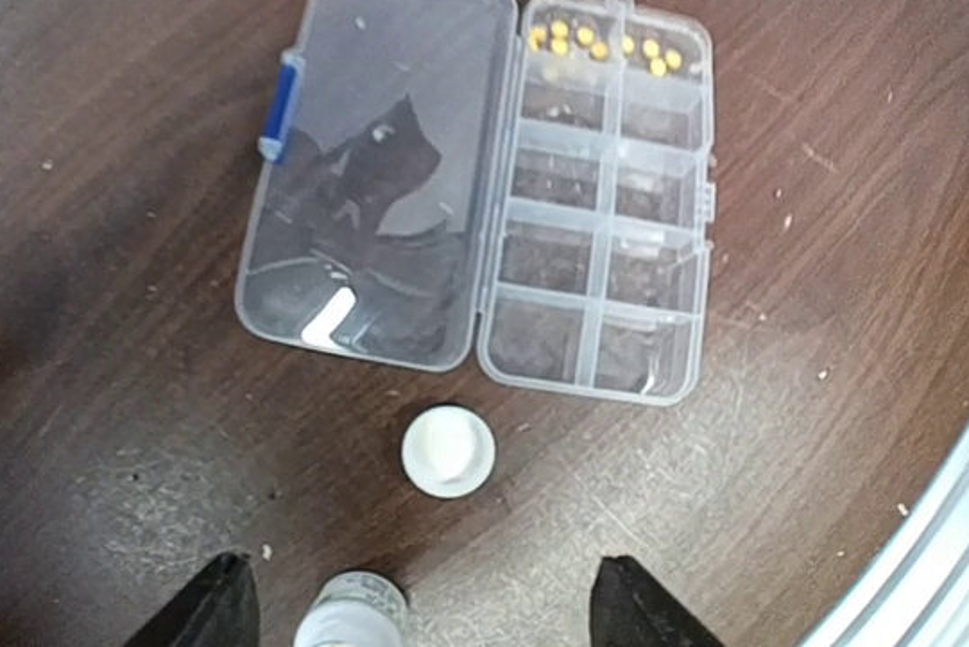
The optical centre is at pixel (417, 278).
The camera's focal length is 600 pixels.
<question>Relative to the camera, where is the blue rectangular latch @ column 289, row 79? Axes are x right, y down, z forward; units are centimeters.</question>
<answer>(-3.6, -5.6, 16.0)</answer>
<question>Quick one: the lid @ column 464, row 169 relative to the gripper fingertips, in centimeters, axes x right, y down, z forward?</question>
<answer>(1.3, -8.7, 9.4)</answer>
